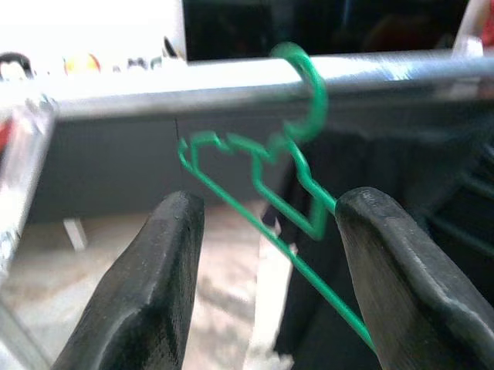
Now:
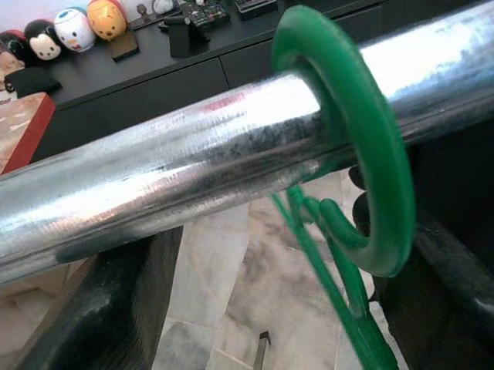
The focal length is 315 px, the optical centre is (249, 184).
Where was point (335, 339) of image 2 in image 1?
out of view
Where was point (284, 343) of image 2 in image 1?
out of view
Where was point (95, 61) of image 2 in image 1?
hidden
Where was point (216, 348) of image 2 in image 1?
out of view
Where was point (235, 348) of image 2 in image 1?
out of view
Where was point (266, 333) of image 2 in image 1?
out of view
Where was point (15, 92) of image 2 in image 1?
out of view
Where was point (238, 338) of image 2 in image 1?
out of view
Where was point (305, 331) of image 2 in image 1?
out of view
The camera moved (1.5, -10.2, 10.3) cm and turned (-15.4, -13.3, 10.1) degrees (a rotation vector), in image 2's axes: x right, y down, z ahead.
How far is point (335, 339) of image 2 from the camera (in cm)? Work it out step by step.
Same point in image 1: out of view, so can't triangulate
Estimated depth ≈ 76.0 cm
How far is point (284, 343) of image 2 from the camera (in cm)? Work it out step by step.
Same point in image 1: out of view, so can't triangulate
Estimated depth ≈ 78.2 cm
